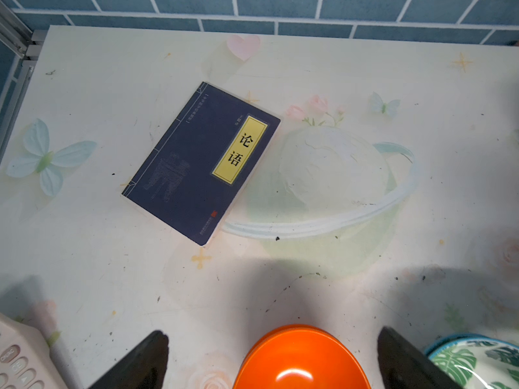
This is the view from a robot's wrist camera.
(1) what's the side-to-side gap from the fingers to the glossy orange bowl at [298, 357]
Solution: right by 2.6cm
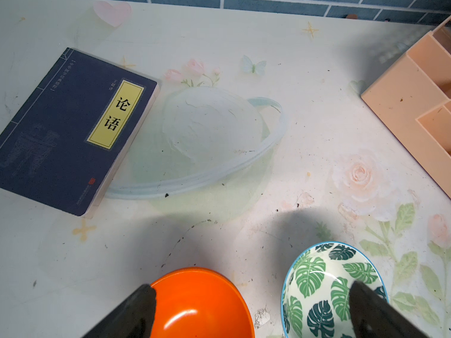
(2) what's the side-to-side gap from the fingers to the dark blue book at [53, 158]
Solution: left by 23.0cm
